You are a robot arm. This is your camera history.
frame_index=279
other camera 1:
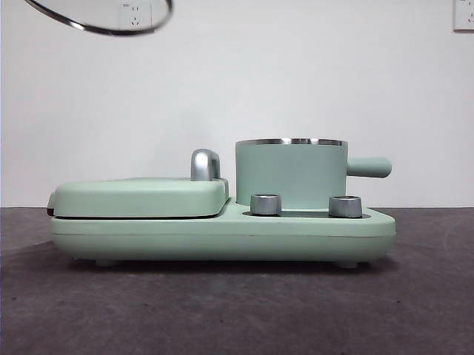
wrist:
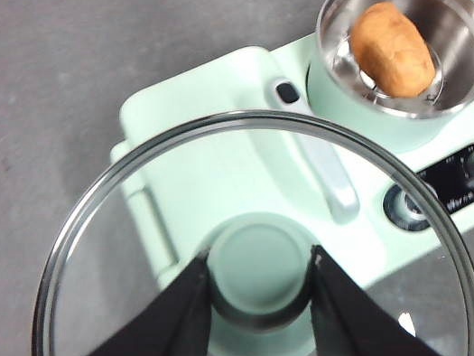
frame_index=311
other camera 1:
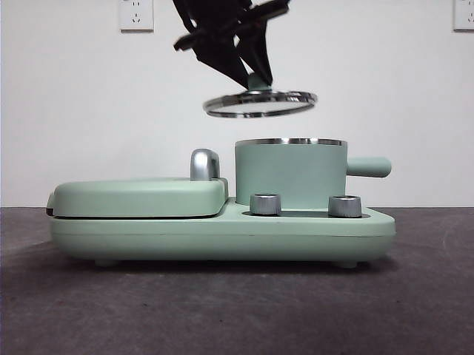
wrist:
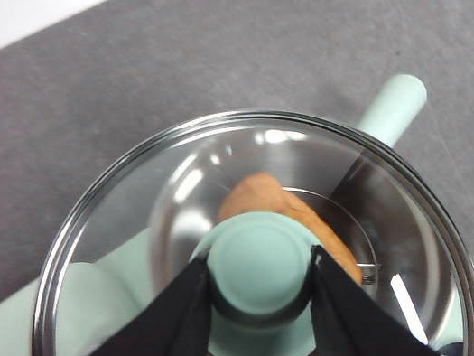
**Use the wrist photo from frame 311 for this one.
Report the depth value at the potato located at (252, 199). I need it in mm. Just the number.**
182

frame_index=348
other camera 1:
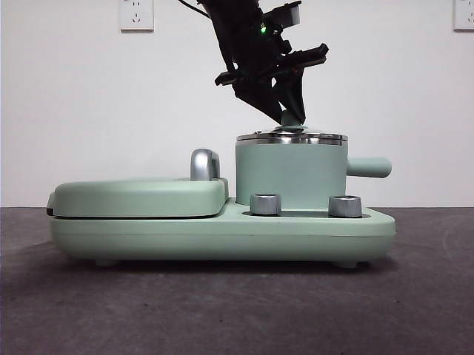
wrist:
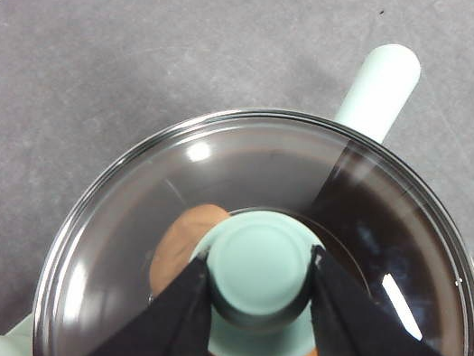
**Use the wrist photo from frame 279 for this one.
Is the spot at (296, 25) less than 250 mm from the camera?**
No

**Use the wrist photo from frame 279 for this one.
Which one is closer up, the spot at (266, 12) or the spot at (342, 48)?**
spot at (342, 48)

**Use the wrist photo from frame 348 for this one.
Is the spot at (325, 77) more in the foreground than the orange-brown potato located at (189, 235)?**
No

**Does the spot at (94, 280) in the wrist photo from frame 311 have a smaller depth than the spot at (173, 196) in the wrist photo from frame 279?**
Yes

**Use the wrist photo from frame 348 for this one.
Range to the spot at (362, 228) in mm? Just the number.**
174

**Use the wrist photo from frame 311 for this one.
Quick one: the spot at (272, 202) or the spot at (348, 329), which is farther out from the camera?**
spot at (272, 202)

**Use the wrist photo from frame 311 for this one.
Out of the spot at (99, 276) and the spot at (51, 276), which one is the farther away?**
spot at (99, 276)

